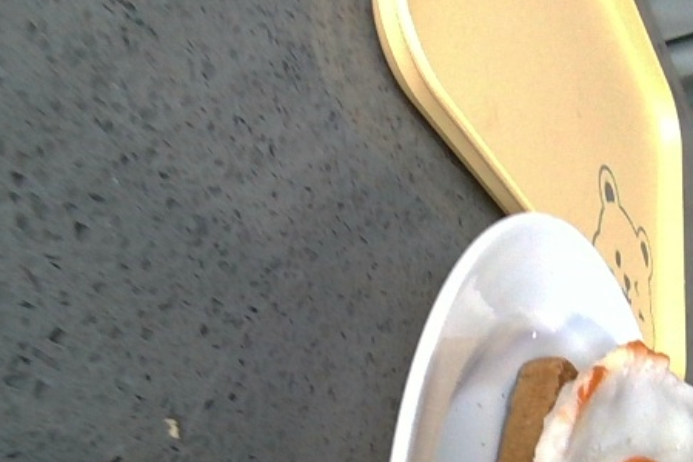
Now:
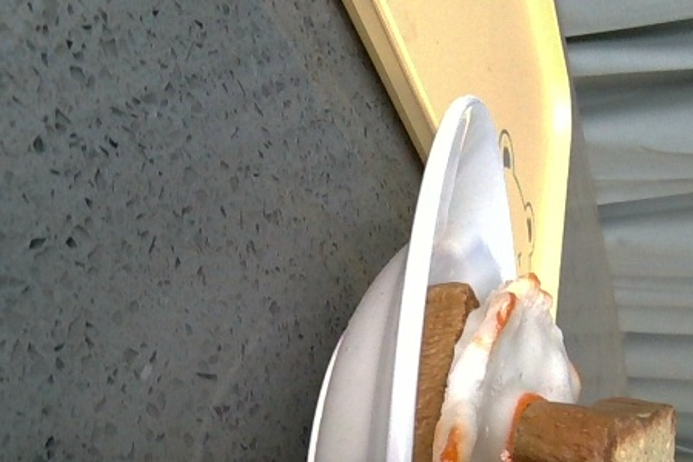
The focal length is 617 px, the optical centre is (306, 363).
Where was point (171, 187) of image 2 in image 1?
[299, 326]
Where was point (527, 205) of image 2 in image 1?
[639, 230]
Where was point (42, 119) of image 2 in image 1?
[201, 304]
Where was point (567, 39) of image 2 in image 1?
[667, 43]
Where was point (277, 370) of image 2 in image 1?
hidden
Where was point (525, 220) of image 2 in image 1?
[639, 246]
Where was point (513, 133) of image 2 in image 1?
[614, 164]
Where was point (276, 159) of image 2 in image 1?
[382, 274]
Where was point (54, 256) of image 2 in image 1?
[220, 406]
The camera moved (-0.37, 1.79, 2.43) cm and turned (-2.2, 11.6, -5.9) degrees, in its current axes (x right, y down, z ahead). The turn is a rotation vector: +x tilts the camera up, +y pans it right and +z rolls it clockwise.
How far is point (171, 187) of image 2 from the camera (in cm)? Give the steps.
In image 1: (299, 326)
Lens distortion: small
Corrected for the turn = (299, 326) rotated by (2.2, -11.6, 5.9) degrees = (177, 294)
Shift in y = 294 - 187 = 107 px
Pixels from centre = 294 - 363 = -69 px
Depth = (focal length * move down - pixels from centre * move ahead) / shift = (617 * 1.79 - (-69) * 2.43) / 107 = (1104.43 - (-167.67)) / 107 = 1272.1 / 107 = 11.9 cm
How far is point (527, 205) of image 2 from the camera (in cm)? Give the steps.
In image 1: (639, 230)
Lens distortion: small
Corrected for the turn = (639, 230) rotated by (2.2, -11.6, 5.9) degrees = (506, 243)
Shift in y = 243 - 205 = 38 px
Pixels from centre = 243 - 363 = -120 px
Depth = (focal length * move down - pixels from centre * move ahead) / shift = (617 * 1.79 - (-120) * 2.43) / 38 = (1104.43 - (-291.6)) / 38 = 1396.03 / 38 = 36.7 cm
